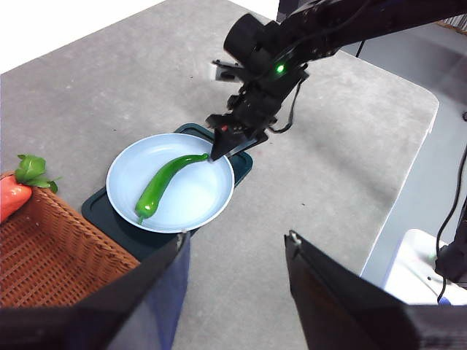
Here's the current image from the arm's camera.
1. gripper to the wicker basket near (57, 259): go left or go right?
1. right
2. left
2. left
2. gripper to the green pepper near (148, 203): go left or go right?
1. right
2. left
2. left
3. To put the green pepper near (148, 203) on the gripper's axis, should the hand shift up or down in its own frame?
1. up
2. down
2. down
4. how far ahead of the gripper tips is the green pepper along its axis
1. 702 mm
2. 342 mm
2. 342 mm
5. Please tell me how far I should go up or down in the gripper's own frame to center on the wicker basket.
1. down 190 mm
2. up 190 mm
1. down 190 mm
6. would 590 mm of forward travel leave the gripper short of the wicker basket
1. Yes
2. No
2. No
